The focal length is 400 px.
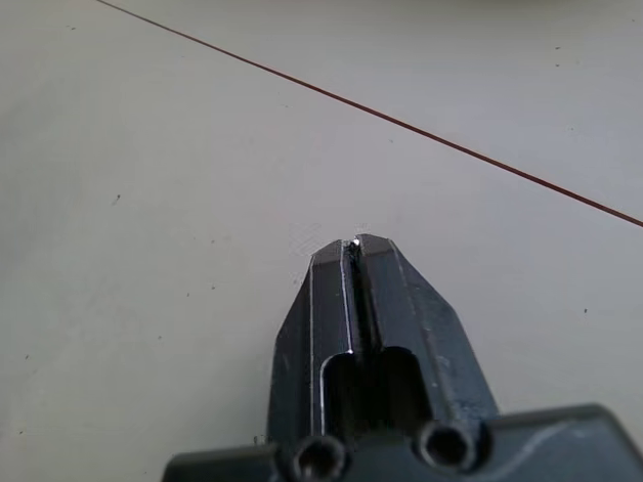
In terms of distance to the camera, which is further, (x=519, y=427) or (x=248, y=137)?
(x=248, y=137)

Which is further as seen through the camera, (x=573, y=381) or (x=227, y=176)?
(x=227, y=176)

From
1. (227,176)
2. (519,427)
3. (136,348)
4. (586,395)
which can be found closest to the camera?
(519,427)

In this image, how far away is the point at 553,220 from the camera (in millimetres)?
113

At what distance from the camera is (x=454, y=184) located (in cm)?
12.7

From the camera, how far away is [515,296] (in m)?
0.100

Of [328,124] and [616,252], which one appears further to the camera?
[328,124]

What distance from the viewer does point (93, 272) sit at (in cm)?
13.8

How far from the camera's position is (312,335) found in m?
0.067

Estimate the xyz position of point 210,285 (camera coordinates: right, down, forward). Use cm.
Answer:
(-3.5, 1.4, 12.6)

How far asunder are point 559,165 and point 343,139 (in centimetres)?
7.4

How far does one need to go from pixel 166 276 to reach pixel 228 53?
138 mm

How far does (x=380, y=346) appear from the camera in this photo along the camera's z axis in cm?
6.2

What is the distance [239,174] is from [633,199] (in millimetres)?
128

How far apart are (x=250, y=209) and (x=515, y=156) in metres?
0.091

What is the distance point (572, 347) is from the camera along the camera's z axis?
0.300 ft

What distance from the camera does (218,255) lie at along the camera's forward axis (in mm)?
132

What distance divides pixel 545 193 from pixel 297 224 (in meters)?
0.077

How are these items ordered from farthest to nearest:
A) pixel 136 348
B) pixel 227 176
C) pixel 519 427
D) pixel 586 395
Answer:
pixel 227 176, pixel 136 348, pixel 586 395, pixel 519 427

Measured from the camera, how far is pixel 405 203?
0.414ft

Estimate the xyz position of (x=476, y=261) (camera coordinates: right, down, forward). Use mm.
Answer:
(42, 6, 108)

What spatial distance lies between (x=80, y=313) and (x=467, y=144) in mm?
141

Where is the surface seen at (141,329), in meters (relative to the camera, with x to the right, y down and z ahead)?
(-0.055, 0.027, 0.121)
